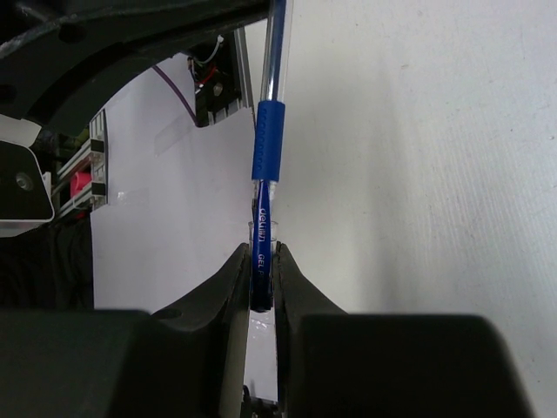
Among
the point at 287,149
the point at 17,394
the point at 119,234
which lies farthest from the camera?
the point at 119,234

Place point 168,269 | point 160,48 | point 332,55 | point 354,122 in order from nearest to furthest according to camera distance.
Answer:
point 160,48 → point 354,122 → point 332,55 → point 168,269

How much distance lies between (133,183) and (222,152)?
0.975 ft

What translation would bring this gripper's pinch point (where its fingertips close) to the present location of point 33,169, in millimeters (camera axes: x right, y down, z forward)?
(-115, -39, 18)

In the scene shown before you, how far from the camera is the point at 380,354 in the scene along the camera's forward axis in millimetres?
32

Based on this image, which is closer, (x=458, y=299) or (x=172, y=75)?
(x=458, y=299)

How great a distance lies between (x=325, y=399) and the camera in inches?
1.15

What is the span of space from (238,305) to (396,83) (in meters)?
0.309

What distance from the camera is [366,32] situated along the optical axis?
1.149ft

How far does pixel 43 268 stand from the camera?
35.62 inches

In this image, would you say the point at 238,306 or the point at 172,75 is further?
the point at 172,75

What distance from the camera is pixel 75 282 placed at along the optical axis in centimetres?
90.1

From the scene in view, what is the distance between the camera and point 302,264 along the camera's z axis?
0.393 meters

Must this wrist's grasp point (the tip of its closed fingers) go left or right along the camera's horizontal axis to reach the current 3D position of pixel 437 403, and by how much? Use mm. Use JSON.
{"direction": "right", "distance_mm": 20}

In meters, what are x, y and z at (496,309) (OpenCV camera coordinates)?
(0.169, 0.074, 0.262)

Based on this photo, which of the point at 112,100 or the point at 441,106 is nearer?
the point at 441,106

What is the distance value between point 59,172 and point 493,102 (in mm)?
1072

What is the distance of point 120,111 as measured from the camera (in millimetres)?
770

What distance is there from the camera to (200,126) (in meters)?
0.541

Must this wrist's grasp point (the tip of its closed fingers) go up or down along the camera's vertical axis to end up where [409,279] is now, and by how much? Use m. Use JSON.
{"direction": "down", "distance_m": 0.042}

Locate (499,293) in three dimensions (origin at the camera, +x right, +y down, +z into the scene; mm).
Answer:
(170, 62, 261)

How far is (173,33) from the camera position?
0.443 feet

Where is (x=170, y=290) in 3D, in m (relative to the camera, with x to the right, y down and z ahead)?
(-0.187, 0.131, 0.584)

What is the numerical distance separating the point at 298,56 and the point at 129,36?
321 millimetres

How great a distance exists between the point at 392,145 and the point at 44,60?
0.926 feet

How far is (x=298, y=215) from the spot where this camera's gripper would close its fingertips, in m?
0.253

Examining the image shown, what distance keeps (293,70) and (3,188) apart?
0.344m
